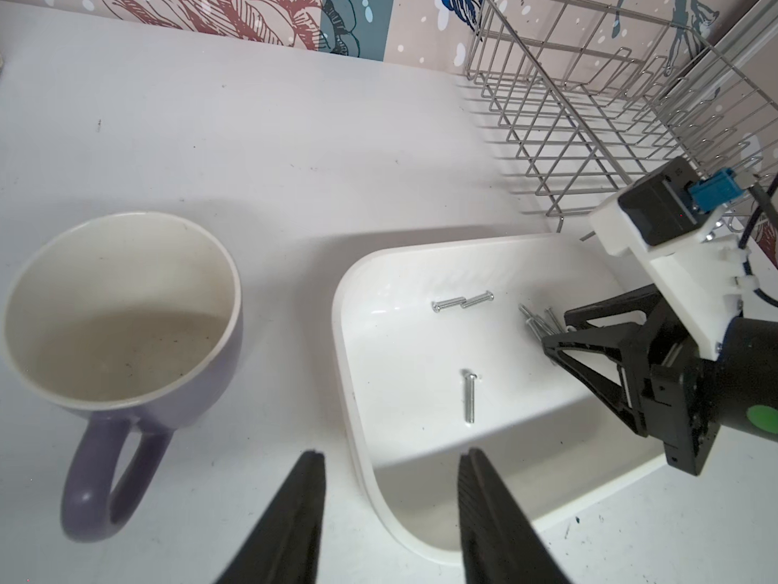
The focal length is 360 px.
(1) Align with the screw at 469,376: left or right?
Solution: Right.
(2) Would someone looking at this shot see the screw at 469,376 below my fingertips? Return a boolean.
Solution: False.
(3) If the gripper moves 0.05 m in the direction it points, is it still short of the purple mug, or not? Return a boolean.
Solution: True
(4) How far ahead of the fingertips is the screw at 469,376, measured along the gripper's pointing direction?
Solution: About 0.151 m.
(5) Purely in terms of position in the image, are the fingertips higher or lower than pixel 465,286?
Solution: Lower.
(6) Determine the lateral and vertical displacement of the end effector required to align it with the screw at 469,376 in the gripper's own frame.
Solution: Right 0.060 m, down 0.117 m.
